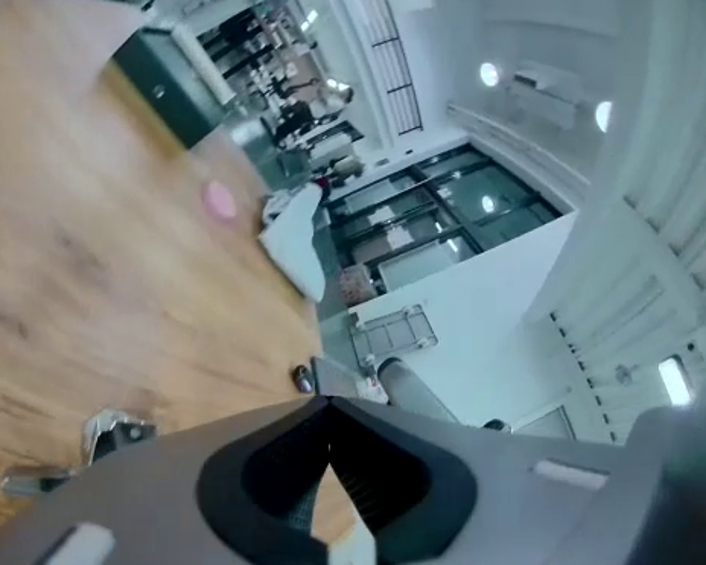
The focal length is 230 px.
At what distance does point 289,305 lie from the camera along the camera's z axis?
57.4 cm

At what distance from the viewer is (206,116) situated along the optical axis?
0.317 metres

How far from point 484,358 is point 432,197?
136.70 inches

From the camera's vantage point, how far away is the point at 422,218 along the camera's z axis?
4576mm

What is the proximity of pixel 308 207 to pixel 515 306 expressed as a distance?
10.366 feet

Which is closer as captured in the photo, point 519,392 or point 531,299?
point 519,392

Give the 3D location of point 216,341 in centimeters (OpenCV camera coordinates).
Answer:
(-19.3, 8.6, 28.7)

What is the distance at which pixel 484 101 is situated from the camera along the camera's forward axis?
4232mm

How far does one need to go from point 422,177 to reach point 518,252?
289.7 cm

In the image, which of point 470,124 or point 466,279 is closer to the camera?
point 466,279

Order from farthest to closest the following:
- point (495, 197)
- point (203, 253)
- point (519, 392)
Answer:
point (495, 197) → point (519, 392) → point (203, 253)

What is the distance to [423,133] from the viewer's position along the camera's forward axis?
17.829 feet

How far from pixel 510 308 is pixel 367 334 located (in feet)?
6.523

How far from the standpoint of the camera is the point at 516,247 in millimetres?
3182

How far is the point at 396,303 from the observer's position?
3.399 m

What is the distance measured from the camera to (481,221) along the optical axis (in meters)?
4.041

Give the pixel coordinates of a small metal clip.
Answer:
(110, 431)

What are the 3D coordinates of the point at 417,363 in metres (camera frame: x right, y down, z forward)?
(0.847, 1.035, 2.855)
